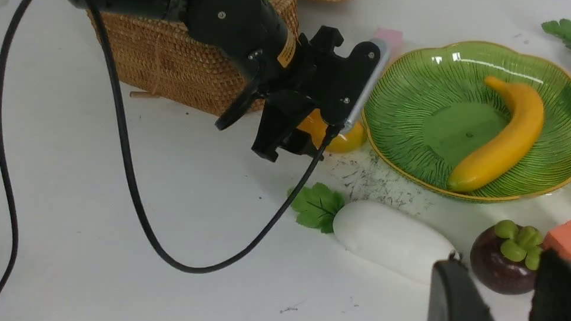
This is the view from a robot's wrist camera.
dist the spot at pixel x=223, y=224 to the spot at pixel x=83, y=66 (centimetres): 38.5
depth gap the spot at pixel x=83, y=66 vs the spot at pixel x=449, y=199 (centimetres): 23.2
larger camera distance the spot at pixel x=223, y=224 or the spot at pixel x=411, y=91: spot at pixel x=411, y=91
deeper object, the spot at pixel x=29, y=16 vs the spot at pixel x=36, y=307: spot at pixel x=29, y=16
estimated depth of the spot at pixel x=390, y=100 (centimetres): 66.4
